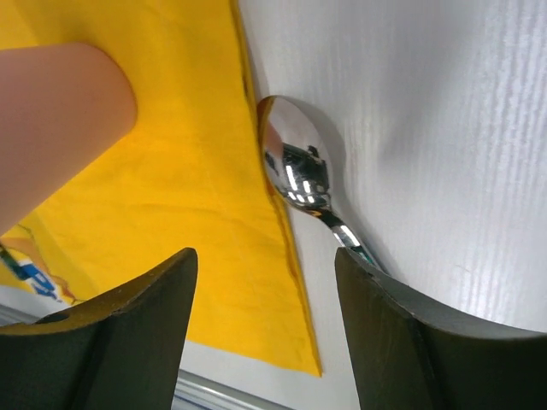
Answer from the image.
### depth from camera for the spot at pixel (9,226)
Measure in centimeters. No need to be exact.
15

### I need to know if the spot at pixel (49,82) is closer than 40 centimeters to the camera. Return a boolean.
true

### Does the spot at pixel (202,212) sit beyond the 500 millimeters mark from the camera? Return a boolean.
false

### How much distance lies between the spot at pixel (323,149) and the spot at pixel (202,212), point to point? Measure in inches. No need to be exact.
4

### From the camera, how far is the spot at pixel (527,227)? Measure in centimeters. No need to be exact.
16

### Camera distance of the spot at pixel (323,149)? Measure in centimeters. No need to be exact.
17

